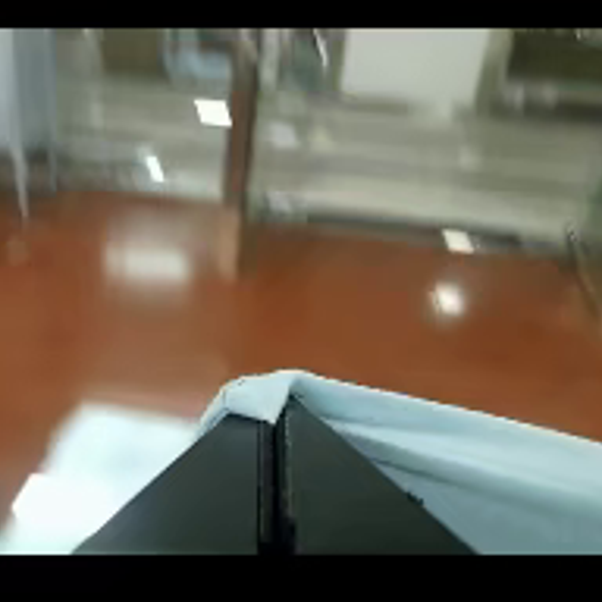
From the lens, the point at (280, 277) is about 1.2 m away.
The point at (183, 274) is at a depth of 1.2 m.
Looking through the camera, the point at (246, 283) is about 1.2 m away.
